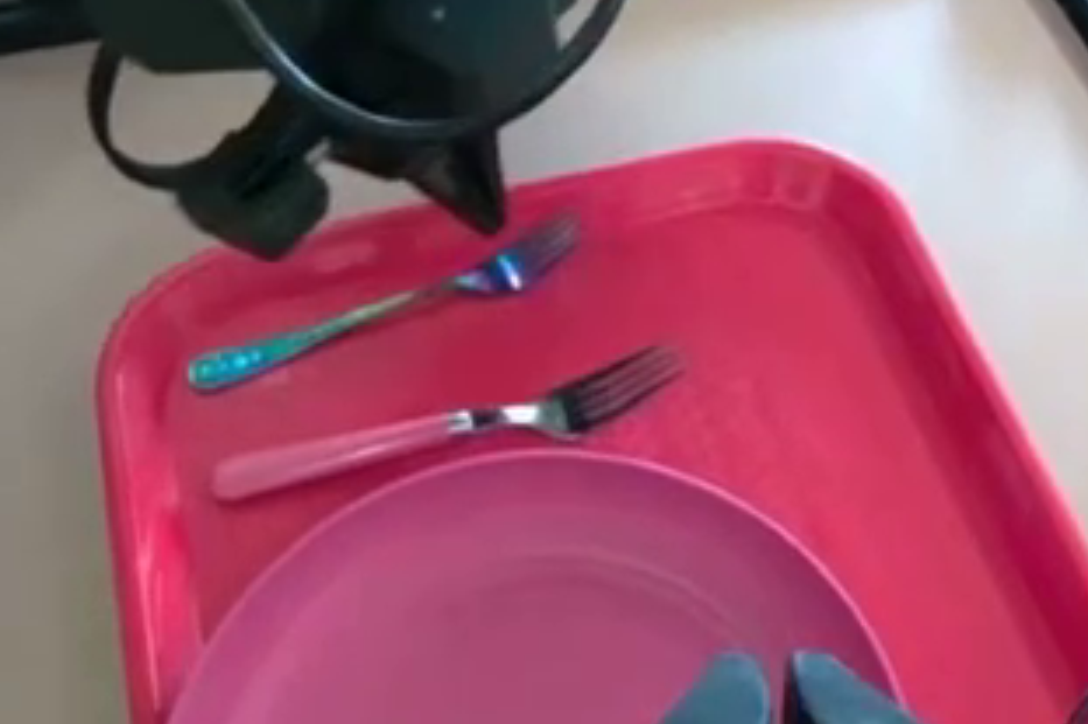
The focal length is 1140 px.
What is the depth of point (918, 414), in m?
0.49
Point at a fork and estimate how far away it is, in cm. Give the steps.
Position in the image: (627, 382)
Endpoints: (219, 497), (676, 377)
Span in the image = √((676 − 219)² + (497 − 377)²) = 472 px
True span ≈ 19.4 cm
Depth = focal length × true span / span in the image = 1140 × 19.4 / 472 = 46.9 cm
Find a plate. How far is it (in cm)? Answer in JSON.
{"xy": [477, 631], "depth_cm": 43.2}
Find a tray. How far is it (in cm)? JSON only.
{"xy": [750, 253], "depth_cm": 53.1}
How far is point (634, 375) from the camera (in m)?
0.49
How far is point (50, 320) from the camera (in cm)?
49.8
